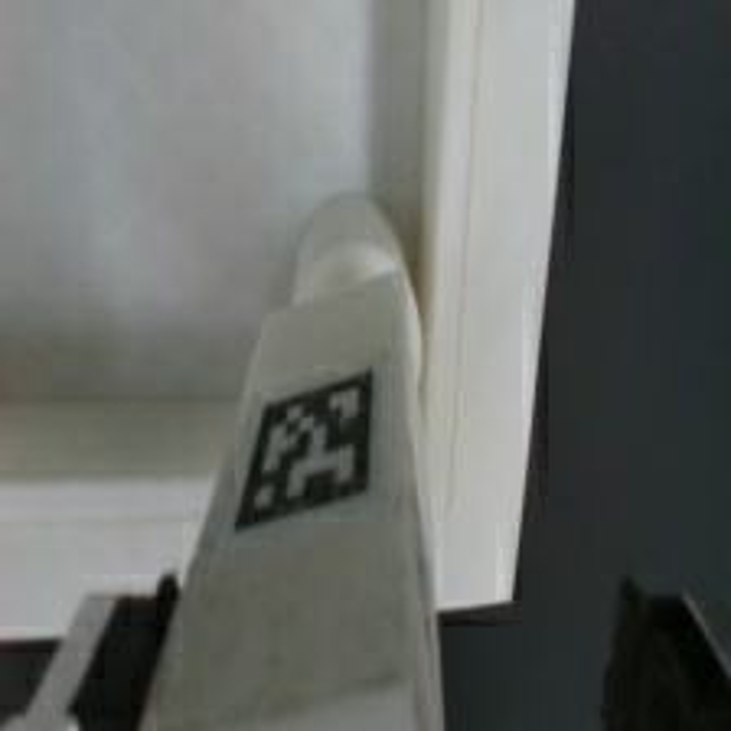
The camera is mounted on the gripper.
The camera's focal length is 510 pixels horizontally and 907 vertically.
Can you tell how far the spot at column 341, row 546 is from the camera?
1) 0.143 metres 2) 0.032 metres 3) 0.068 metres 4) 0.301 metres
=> 3) 0.068 metres
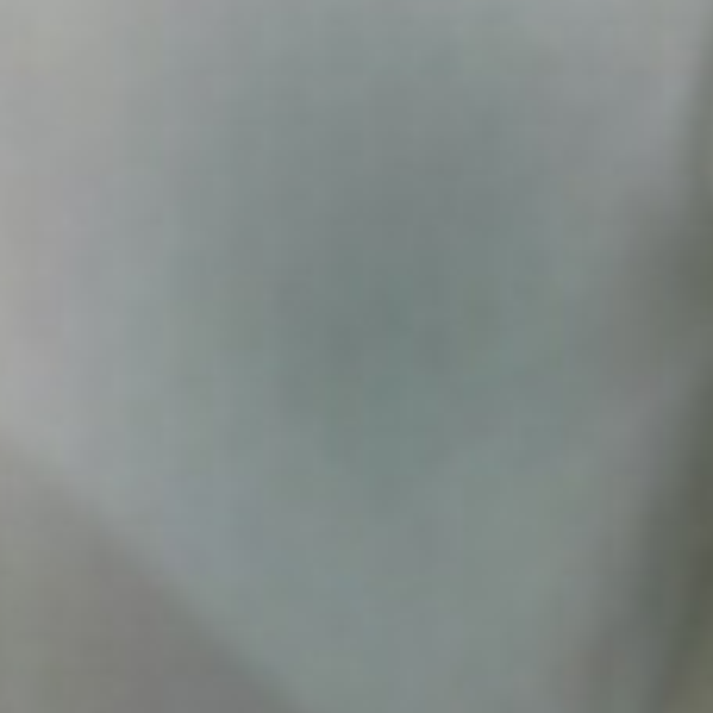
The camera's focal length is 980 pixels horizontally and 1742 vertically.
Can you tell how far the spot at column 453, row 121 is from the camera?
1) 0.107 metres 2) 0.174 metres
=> 2) 0.174 metres
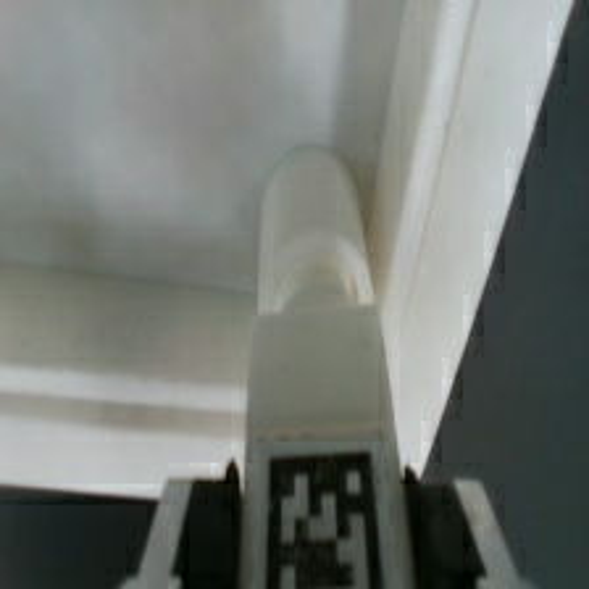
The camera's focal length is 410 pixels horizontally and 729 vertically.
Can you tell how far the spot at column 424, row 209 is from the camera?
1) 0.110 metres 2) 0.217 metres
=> 1) 0.110 metres
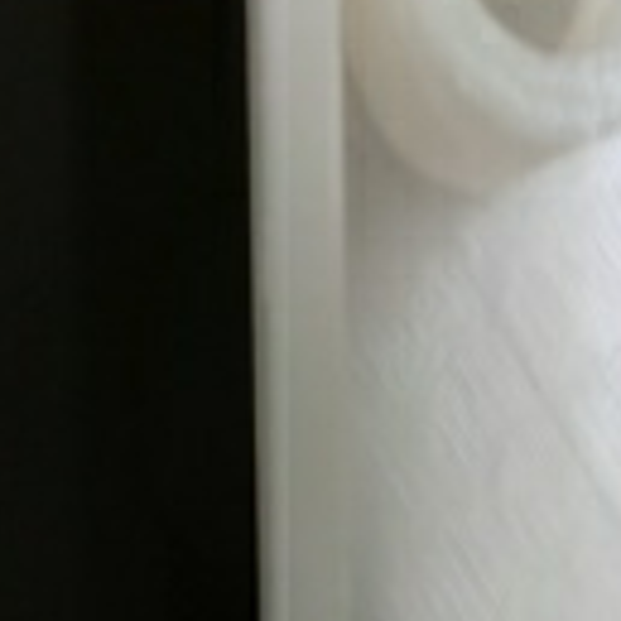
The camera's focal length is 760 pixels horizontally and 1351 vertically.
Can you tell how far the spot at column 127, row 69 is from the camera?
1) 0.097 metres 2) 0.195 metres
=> 1) 0.097 metres
